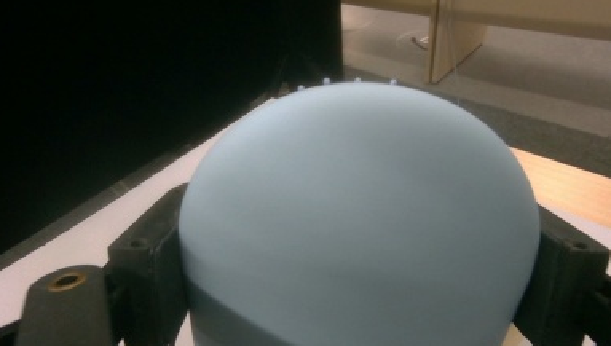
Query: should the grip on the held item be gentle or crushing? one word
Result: Gentle
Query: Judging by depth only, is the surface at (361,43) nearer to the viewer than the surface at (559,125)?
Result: No
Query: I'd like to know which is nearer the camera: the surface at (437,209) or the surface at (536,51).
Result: The surface at (437,209)
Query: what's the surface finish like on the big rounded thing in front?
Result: smooth and matte
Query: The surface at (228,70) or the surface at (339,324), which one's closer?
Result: The surface at (339,324)
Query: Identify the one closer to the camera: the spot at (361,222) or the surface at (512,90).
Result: The spot at (361,222)
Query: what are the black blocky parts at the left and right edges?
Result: They look like the gripper's fingers.
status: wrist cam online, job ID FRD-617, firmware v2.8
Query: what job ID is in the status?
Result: FRD-617
